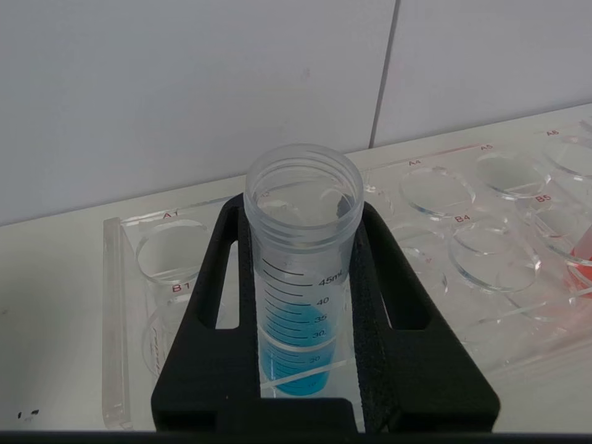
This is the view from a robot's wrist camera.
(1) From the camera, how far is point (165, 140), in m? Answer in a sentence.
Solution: Seen from the camera, point (165, 140) lies at a depth of 0.247 m.
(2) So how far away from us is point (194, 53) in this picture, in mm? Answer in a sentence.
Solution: Point (194, 53) is at a depth of 214 mm.
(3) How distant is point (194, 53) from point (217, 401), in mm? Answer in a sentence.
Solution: A string stretched from point (217, 401) to point (194, 53) would measure 199 mm.
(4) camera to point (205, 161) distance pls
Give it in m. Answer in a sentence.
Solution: The camera is separated from point (205, 161) by 0.269 m.
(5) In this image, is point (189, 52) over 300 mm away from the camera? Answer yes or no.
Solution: no
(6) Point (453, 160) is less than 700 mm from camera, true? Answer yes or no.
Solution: yes
